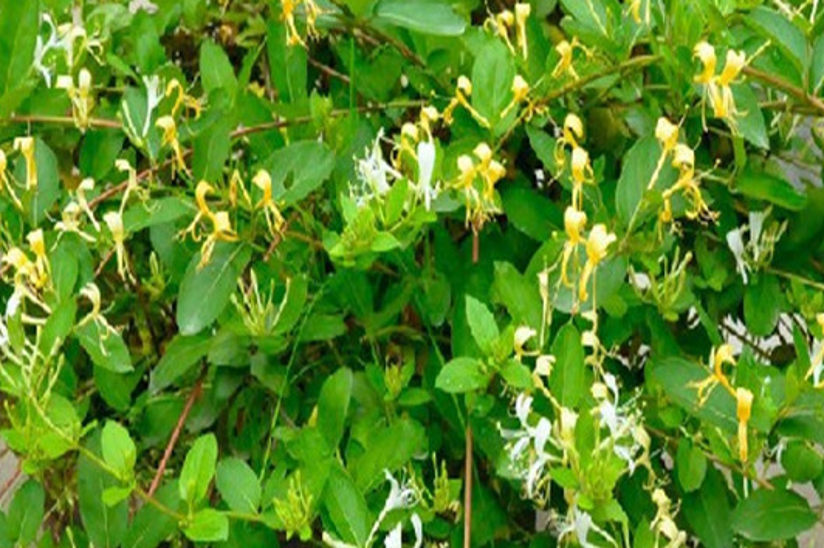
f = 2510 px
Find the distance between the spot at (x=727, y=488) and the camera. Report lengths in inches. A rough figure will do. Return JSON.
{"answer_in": 51}
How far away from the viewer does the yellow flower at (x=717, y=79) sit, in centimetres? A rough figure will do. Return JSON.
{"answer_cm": 114}
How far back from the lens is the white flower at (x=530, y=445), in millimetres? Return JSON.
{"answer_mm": 1184}
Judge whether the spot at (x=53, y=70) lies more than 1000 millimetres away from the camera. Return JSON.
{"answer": true}
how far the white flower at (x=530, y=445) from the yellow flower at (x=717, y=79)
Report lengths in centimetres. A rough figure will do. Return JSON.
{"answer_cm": 19}
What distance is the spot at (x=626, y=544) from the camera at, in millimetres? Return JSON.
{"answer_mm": 1204}
